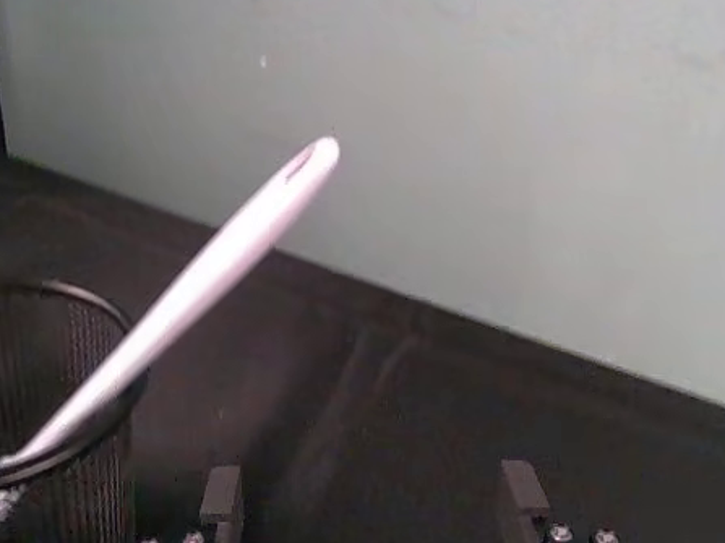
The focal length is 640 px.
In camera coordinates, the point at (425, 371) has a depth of 37 centimetres.
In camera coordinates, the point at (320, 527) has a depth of 28 centimetres.
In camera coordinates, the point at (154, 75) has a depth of 79 centimetres.
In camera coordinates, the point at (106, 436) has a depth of 17 centimetres.
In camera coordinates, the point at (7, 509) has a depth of 15 centimetres.
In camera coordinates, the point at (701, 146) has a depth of 62 centimetres.
